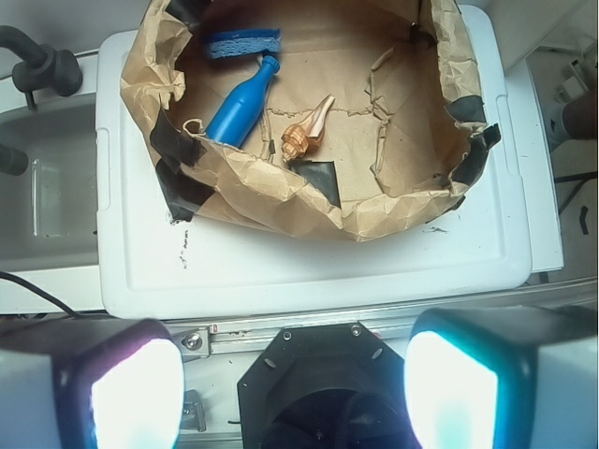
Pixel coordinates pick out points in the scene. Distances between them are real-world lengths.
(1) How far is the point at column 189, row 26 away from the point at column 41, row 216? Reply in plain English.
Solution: Between the point at column 189, row 26 and the point at column 41, row 216, the distance is 26.0 centimetres.
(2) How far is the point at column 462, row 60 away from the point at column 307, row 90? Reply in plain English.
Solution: Between the point at column 462, row 60 and the point at column 307, row 90, the distance is 15.1 centimetres.
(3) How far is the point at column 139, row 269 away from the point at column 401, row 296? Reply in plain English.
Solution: Between the point at column 139, row 269 and the point at column 401, row 296, the distance is 24.5 centimetres.
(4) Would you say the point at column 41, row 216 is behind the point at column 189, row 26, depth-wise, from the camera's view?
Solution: yep
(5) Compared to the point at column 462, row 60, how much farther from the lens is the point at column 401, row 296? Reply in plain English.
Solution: The camera's distance to the point at column 401, row 296 is greater than its distance to the point at column 462, row 60 by 8.6 centimetres.
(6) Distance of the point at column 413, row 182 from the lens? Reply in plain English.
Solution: The point at column 413, row 182 has a depth from the camera of 28.8 centimetres.
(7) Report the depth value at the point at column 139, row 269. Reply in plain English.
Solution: The point at column 139, row 269 is at a depth of 28.8 centimetres.
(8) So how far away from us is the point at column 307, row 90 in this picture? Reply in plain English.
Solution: The distance between the lens and the point at column 307, row 90 is 30.7 centimetres.
